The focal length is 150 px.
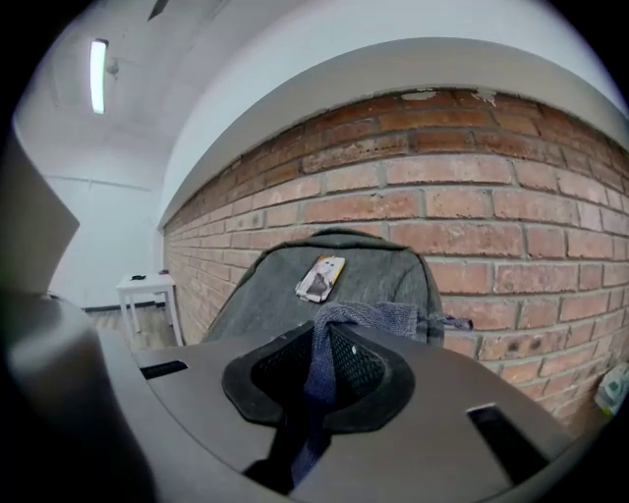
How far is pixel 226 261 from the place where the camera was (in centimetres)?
49.2

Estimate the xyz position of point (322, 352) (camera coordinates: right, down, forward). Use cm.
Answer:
(0.1, 7.6, 9.8)

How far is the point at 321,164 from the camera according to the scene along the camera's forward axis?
0.980ft

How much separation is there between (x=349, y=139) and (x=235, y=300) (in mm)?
366

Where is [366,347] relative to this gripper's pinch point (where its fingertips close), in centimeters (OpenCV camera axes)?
(3.1, -0.1, -3.7)

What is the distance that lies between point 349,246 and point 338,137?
0.837ft

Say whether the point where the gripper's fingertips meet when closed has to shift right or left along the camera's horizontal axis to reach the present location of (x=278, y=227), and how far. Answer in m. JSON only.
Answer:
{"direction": "left", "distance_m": 0.098}

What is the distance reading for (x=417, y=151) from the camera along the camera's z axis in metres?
0.204

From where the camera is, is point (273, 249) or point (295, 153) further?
point (295, 153)

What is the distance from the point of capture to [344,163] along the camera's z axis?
27.3 cm

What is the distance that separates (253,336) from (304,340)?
33 mm

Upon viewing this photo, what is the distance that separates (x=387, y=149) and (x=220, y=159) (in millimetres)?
524

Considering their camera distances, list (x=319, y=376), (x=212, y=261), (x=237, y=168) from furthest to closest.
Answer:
(x=212, y=261) → (x=237, y=168) → (x=319, y=376)

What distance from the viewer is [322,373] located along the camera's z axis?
9.5 centimetres

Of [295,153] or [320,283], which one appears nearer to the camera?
[320,283]

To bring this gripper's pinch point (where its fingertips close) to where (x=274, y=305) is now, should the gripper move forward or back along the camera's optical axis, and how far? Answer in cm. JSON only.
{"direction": "forward", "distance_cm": 6.1}

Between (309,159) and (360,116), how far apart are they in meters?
0.151

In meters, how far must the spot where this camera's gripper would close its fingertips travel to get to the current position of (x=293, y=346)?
0.030

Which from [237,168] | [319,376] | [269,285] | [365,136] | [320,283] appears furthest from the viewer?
[237,168]

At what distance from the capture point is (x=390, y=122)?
0.223 meters

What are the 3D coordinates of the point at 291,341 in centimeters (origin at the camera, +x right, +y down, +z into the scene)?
(-1.7, 5.3, 7.8)

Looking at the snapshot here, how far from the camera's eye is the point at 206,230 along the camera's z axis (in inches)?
24.28

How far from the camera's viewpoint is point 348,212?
0.882 ft

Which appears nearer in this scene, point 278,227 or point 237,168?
point 278,227

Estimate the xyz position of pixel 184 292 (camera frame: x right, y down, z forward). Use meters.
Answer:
(-1.057, 0.328, 0.889)

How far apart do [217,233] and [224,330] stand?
20.53 inches

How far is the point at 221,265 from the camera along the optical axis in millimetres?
514
